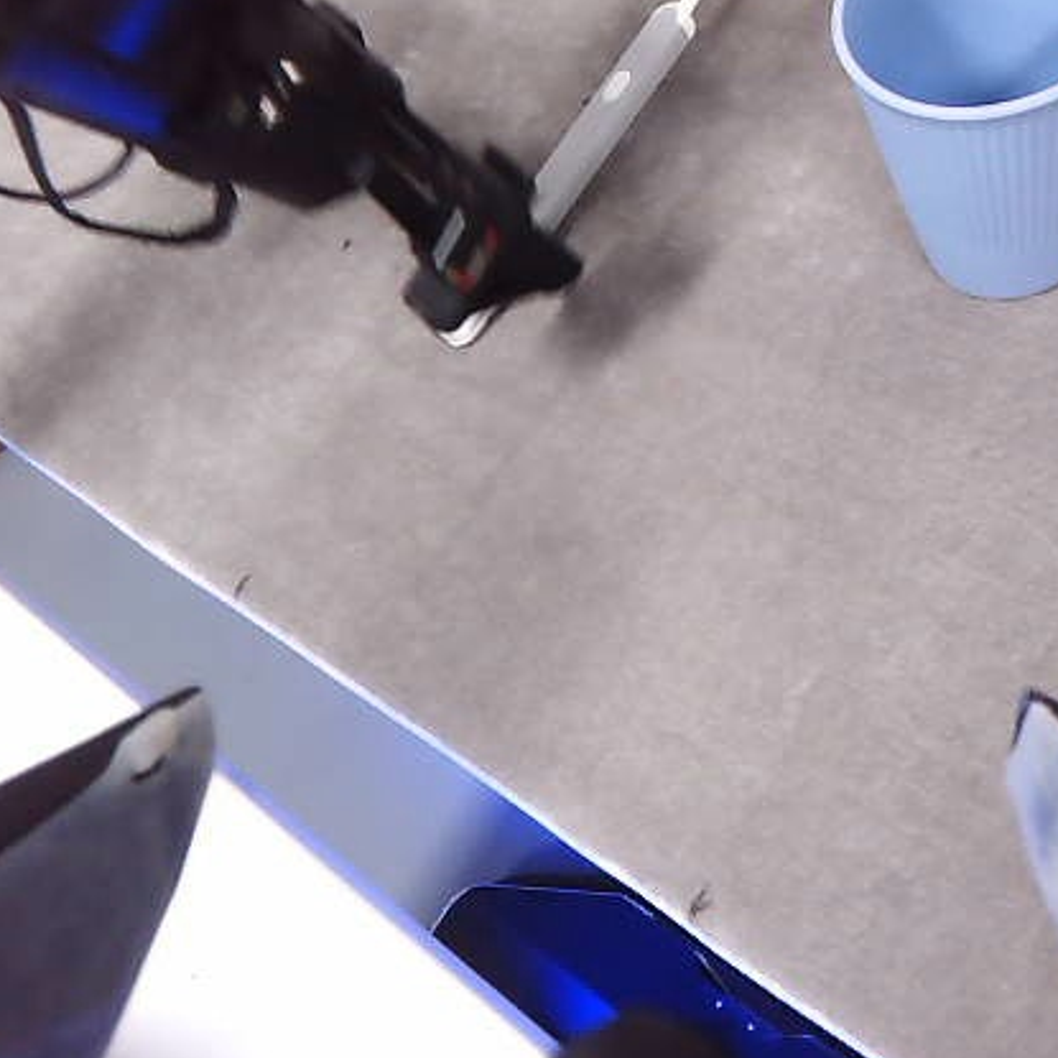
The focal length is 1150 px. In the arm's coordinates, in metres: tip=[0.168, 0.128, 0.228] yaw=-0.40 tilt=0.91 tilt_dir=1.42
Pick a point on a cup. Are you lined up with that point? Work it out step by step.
Cup: at (992, 8)
Spot straight below the gripper: (851, 958)
Gap right in the picture ≈ 0.075 m
Gap up in the picture ≈ 0.257 m
Picture right, in the arm's axes = (cos(yaw), sin(yaw)) = (cos(-0.40), sin(-0.40)) = (0.921, -0.389)
Picture up, in the arm's axes = (-sin(yaw), cos(yaw)) = (0.389, 0.921)
Move = gap right × picture right + gap up × picture up = 0.075 × (0.921, -0.389) + 0.257 × (0.389, 0.921) = (0.169, 0.208) m
Target = tip + move = (0.168, 0.128) + (0.169, 0.208) = (0.337, 0.336) m
Distance to move = √(0.169² + 0.208²) = 0.268 m
Lined up (within 0.02 m)? 0.268 ≥ 0.02, so no
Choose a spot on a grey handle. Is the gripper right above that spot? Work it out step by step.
Grey handle: at (664, 39)
Spot straight below the gripper: (851, 958)
Gap right in the picture ≈ -0.041 m
Gap up in the picture ≈ 0.339 m
Picture right, in the arm's axes = (cos(yaw), sin(yaw)) = (cos(-0.40), sin(-0.40)) = (0.921, -0.389)
Picture up, in the arm's axes = (-sin(yaw), cos(yaw)) = (0.389, 0.921)
Move = gap right × picture right + gap up × picture up = -0.041 × (0.921, -0.389) + 0.339 × (0.389, 0.921) = (0.094, 0.328) m
Target = tip + move = (0.168, 0.128) + (0.094, 0.328) = (0.262, 0.456) m
Distance to move = √(0.094² + 0.328²) = 0.341 m
Lined up (within 0.02 m)? 0.341 ≥ 0.02, so no
